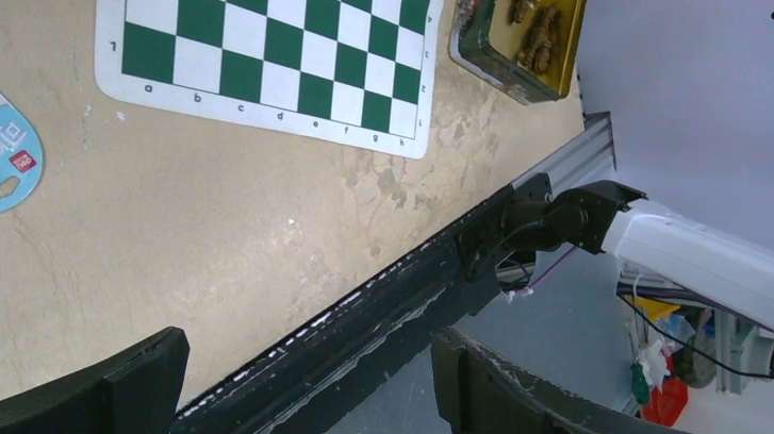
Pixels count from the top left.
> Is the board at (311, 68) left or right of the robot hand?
Left for the board at (311, 68).
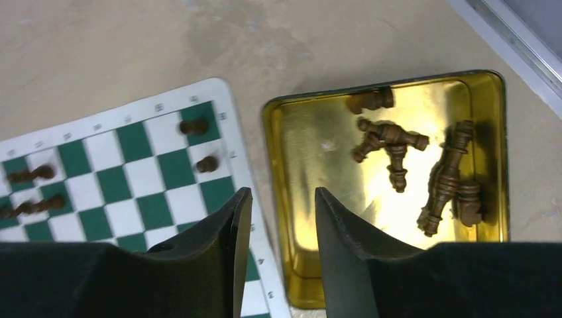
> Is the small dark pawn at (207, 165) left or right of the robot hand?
Left for the small dark pawn at (207, 165).
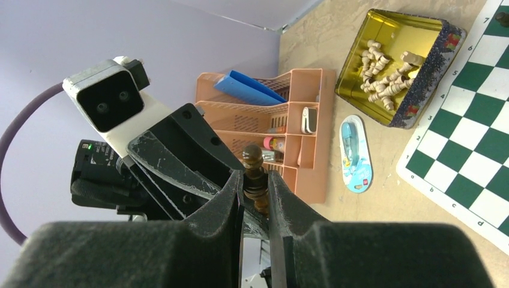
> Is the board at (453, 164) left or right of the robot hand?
Right for the board at (453, 164).
